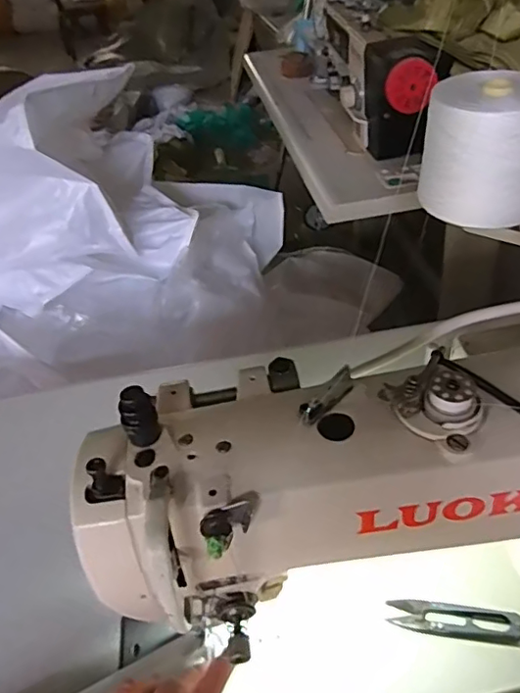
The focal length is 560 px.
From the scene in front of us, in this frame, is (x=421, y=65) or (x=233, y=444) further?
(x=421, y=65)

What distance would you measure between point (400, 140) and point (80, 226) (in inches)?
25.19

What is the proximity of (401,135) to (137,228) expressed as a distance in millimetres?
576

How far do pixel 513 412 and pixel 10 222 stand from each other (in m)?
1.017

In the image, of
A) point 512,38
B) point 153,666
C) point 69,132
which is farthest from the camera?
point 69,132

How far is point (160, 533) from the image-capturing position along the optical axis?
0.269 m

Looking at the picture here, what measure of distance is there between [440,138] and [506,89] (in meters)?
0.094

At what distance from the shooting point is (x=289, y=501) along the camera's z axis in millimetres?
303

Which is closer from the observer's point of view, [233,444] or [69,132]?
[233,444]

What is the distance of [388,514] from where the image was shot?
0.309 m

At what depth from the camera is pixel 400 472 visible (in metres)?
0.300

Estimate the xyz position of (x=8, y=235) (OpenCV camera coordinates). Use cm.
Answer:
(-48.3, -21.4, 109.2)

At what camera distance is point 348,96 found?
3.849 feet

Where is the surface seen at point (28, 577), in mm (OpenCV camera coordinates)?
(-211, 211, 536)

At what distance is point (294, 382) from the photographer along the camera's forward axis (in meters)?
0.374

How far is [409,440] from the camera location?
0.311 m

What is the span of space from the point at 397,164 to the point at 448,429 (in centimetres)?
95.8

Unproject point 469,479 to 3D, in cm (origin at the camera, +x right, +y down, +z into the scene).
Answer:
(11.3, 7.2, 30.1)

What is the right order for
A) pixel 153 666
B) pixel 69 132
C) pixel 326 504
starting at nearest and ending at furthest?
pixel 326 504, pixel 153 666, pixel 69 132

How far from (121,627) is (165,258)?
0.783 metres

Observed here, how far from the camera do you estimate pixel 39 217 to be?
3.287ft

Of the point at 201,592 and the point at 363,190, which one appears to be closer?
the point at 201,592

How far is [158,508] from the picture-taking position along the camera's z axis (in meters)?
0.279
